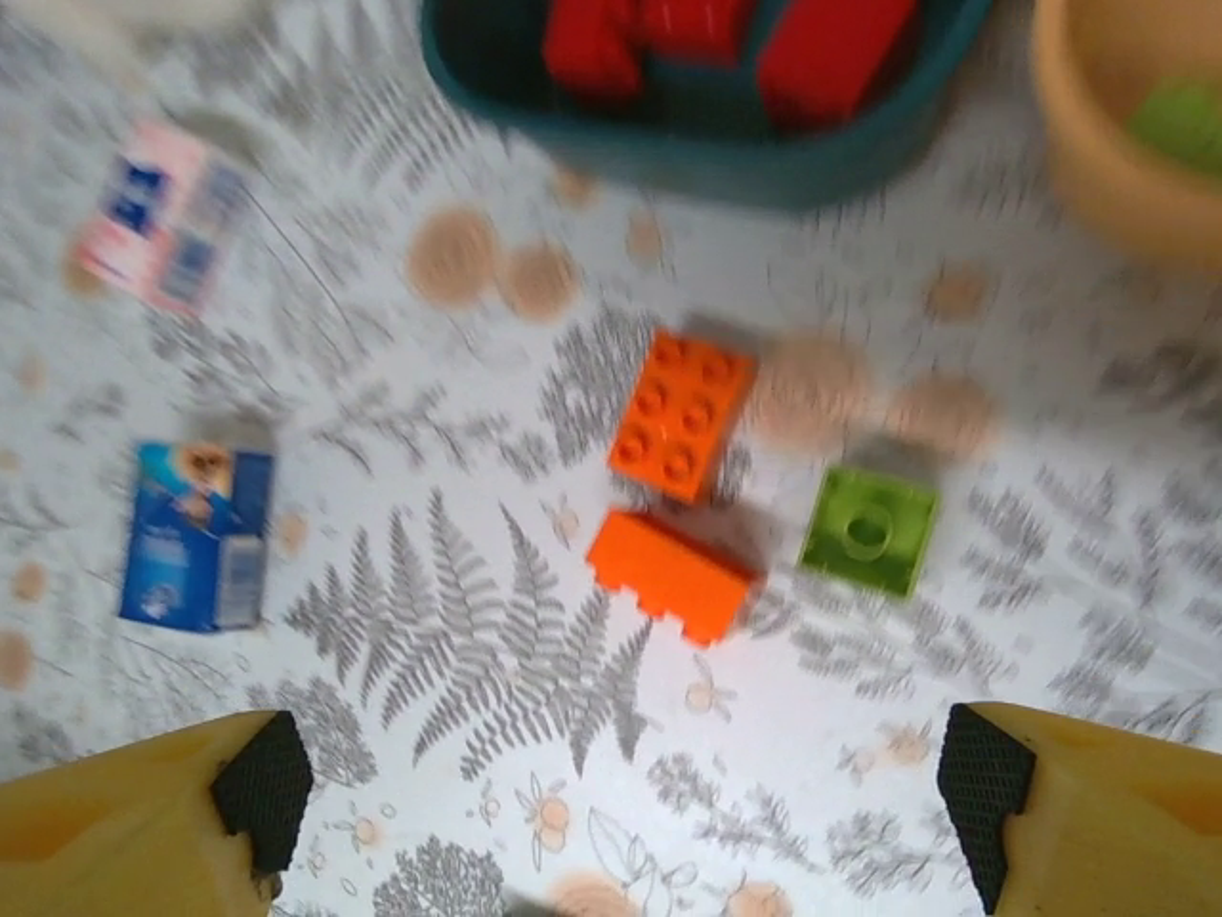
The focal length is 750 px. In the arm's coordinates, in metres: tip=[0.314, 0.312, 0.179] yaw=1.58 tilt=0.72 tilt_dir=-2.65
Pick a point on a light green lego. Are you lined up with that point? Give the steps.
Light green lego: pixel (869, 528)
Where the gripper would land if lowered straight down: (805, 652)
Error right in the picture ≈ 0.023 m
Error up in the picture ≈ 0.036 m
Picture right, in the arm's axes = (cos(yaw), sin(yaw)) = (cos(1.58), sin(1.58)) = (-0.009, 1.000)
Picture up, in the arm's axes = (-sin(yaw), cos(yaw)) = (-1.000, -0.009)
Move = error right × picture right + error up × picture up = 0.023 × (-0.009, 1.000) + 0.036 × (-1.000, -0.009) = (-0.036, 0.023) m
Target = tip + move = (0.314, 0.312) + (-0.036, 0.023) = (0.278, 0.335) m
Length of the move = √((-0.036)² + 0.023²) = 0.043 m
Lined up (within 0.02 m)? 0.043 ≥ 0.02, so no
